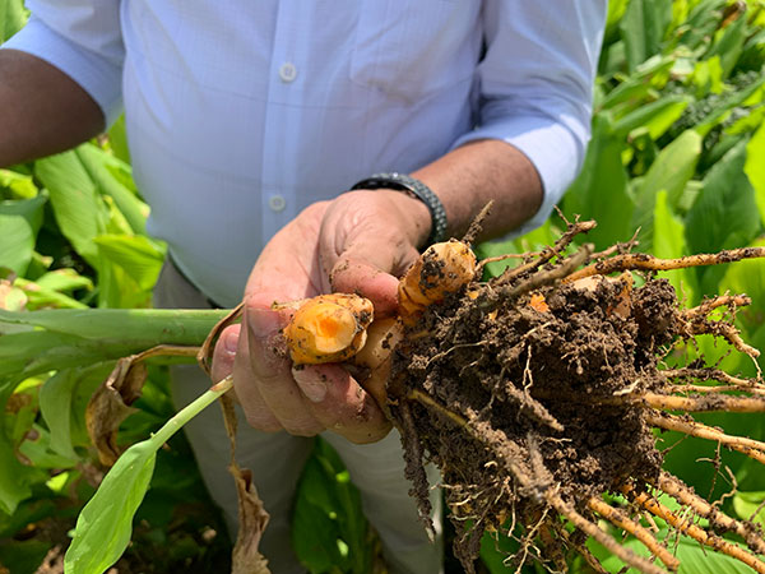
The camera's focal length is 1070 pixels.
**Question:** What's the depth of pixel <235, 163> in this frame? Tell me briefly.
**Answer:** Along the camera's viewing axis, pixel <235, 163> is 0.853 m out.

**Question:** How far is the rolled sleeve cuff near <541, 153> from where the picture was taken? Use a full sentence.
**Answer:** The z-distance from the camera to the rolled sleeve cuff near <541, 153> is 0.883 m.

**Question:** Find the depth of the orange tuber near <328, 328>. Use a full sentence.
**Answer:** The distance between the camera and the orange tuber near <328, 328> comes out to 0.670 m.

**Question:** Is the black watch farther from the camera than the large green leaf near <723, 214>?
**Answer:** no

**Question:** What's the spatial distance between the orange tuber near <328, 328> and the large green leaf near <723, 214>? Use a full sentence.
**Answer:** In the real scene, the orange tuber near <328, 328> and the large green leaf near <723, 214> are separated by 0.687 m, point to point.

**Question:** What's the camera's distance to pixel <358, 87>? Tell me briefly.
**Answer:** Looking through the camera, pixel <358, 87> is about 0.825 m away.

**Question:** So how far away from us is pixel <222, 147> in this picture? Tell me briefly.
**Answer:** Pixel <222, 147> lies at roughly 0.850 m from the camera.

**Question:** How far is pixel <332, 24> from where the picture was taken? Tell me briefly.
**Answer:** Pixel <332, 24> is at a depth of 0.812 m.

